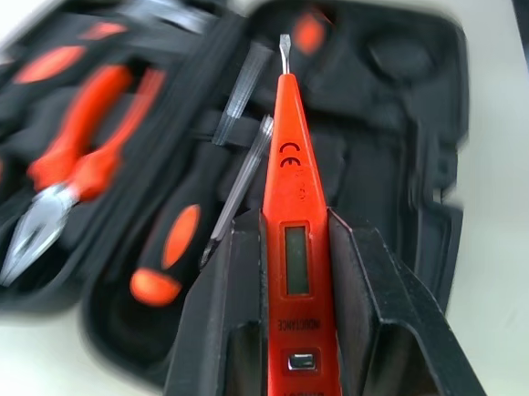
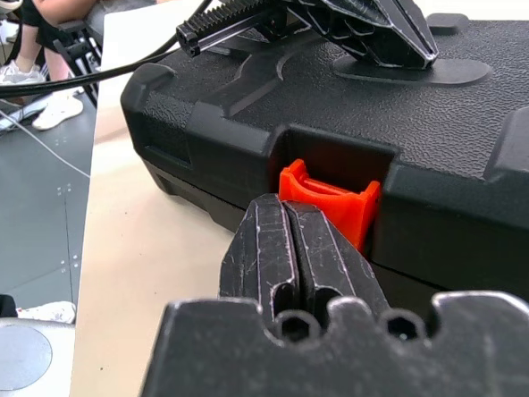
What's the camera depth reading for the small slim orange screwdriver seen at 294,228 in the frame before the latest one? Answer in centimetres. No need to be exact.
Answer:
Looks like 9 centimetres.
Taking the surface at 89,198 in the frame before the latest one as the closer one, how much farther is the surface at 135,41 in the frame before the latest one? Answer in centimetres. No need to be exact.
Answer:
6 centimetres, approximately.
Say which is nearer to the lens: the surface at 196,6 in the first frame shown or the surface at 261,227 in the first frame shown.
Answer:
The surface at 261,227 in the first frame shown.
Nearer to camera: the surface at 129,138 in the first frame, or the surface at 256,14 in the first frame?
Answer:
Going with the surface at 129,138 in the first frame.
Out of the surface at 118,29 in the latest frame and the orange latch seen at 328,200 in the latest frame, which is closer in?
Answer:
The orange latch seen at 328,200 in the latest frame is in front.
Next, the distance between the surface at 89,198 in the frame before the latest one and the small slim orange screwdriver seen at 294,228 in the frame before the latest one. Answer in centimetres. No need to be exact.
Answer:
Roughly 13 centimetres in a straight line.
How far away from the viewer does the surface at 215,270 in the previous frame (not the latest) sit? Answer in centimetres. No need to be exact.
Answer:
Its depth is about 7 centimetres.
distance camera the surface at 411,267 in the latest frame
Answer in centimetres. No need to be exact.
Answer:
The depth is 10 centimetres.
